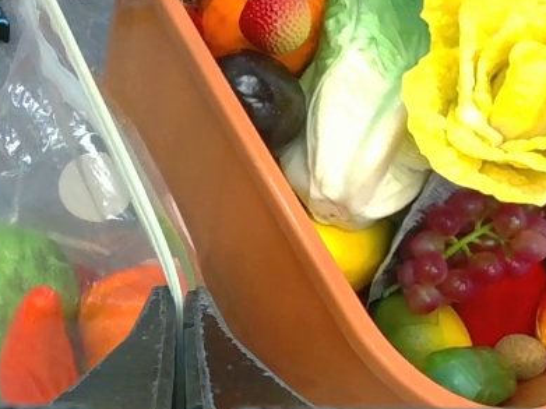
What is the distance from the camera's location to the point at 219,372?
0.091 meters

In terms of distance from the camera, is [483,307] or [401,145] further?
[483,307]

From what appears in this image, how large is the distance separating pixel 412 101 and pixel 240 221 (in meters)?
0.100

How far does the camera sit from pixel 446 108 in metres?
0.340

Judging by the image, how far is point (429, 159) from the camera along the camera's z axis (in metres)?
0.283

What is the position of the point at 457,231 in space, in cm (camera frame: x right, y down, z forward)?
(10.3, 1.6, 36.2)

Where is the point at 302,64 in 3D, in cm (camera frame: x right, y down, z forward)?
(1.6, -8.4, 37.4)

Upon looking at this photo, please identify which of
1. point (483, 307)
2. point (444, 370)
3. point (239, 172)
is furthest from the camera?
point (483, 307)

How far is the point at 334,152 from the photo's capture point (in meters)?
0.325

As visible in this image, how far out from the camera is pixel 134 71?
0.375 m

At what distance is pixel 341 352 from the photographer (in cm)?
27.2

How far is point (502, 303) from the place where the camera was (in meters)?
0.379

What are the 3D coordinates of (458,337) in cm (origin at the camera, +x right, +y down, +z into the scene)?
(10.5, 7.7, 36.1)

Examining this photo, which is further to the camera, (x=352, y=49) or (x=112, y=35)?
(x=112, y=35)

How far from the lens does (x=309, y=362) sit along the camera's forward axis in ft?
0.980

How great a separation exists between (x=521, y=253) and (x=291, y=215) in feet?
0.510

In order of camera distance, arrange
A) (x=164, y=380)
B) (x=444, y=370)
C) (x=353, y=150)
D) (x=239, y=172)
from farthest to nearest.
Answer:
(x=353, y=150), (x=239, y=172), (x=444, y=370), (x=164, y=380)

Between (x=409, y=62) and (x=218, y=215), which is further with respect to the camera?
(x=409, y=62)

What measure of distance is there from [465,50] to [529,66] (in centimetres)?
3.2

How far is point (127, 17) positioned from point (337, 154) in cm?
15.2

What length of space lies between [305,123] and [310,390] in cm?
14.2

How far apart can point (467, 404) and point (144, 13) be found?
0.253m

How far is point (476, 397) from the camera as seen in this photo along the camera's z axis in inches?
10.54
